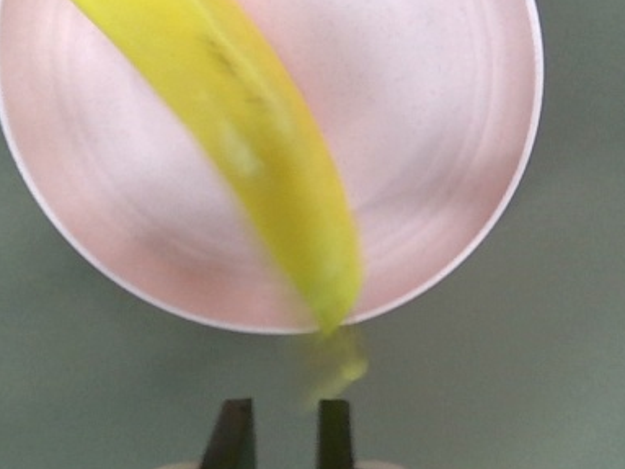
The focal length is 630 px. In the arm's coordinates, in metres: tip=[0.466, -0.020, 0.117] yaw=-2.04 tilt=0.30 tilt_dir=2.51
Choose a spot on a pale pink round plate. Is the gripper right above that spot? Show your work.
Pale pink round plate: at (436, 5)
Where the gripper would land: (308, 259)
Offset right in the picture ~ 0.047 m
Offset up in the picture ~ 0.095 m
Picture right, in the arm's axes = (cos(yaw), sin(yaw)) = (cos(-2.04), sin(-2.04)) = (-0.452, -0.892)
Picture up, in the arm's axes = (-sin(yaw), cos(yaw)) = (0.892, -0.452)
Move = offset right * picture right + offset up * picture up = 0.047 * (-0.452, -0.892) + 0.095 * (0.892, -0.452) = (0.063, -0.085) m
Target = tip + move = (0.466, -0.020) + (0.063, -0.085) = (0.529, -0.105) m
Distance to move = sqrt(0.063**2 + (-0.085)**2) = 0.106 m
Lined up (within 0.02 m)? 0.106 >= 0.02, so no
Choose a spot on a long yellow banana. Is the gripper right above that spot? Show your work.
Long yellow banana: at (195, 64)
Where the gripper would land: (308, 259)
Offset right in the picture ~ -0.029 m
Offset up in the picture ~ 0.085 m
Picture right, in the arm's axes = (cos(yaw), sin(yaw)) = (cos(-2.04), sin(-2.04)) = (-0.452, -0.892)
Picture up, in the arm's axes = (-sin(yaw), cos(yaw)) = (0.892, -0.452)
Move = offset right * picture right + offset up * picture up = -0.029 * (-0.452, -0.892) + 0.085 * (0.892, -0.452) = (0.089, -0.013) m
Target = tip + move = (0.466, -0.020) + (0.089, -0.013) = (0.555, -0.033) m
Distance to move = sqrt(0.089**2 + (-0.013)**2) = 0.090 m
Lined up (within 0.02 m)? 0.090 >= 0.02, so no
